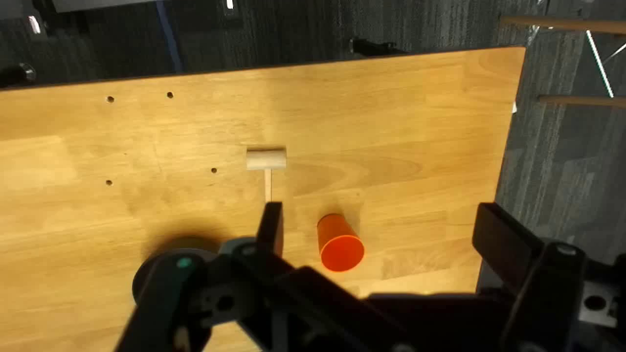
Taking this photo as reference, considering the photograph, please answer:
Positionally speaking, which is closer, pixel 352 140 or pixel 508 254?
pixel 508 254

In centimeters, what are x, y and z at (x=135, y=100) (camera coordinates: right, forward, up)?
(-25.3, 51.0, 10.9)

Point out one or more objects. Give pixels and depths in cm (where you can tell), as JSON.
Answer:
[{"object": "bowl", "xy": [147, 274]}, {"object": "cup", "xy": [342, 249], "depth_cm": 62.2}]

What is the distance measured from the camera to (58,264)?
602 mm

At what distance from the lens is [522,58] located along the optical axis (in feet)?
1.910

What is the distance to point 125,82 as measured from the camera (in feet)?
1.637

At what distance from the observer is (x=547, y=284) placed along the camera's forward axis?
0.092m

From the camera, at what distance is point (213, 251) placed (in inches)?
25.07

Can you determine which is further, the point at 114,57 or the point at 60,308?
the point at 114,57

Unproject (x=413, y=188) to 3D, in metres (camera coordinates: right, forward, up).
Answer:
(0.180, 0.653, -0.020)

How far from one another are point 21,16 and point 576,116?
1.982m

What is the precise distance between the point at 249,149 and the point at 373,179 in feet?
0.727

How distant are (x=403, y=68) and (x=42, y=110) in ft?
1.711

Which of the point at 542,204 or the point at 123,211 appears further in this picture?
the point at 542,204

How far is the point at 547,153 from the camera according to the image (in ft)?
5.621

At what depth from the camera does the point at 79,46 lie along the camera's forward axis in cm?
117.6

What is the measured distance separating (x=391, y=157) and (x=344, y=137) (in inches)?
3.72

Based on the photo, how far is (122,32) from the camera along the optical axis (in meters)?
1.176
